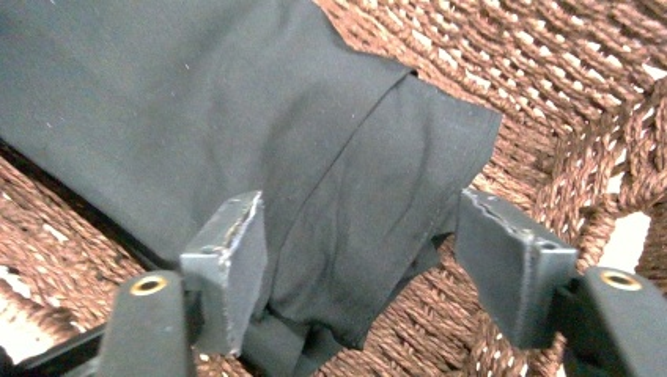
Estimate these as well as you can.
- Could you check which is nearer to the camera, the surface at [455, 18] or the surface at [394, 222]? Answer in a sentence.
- That's the surface at [394, 222].
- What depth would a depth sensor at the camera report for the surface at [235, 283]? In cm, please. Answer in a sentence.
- The depth is 7.2 cm.
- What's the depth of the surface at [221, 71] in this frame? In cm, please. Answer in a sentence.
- That's 16.7 cm.
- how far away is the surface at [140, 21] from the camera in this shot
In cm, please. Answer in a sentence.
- It's 16.8 cm away.
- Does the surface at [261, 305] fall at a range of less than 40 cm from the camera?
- yes
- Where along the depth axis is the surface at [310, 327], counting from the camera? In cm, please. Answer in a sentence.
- It's roughly 16.8 cm from the lens.
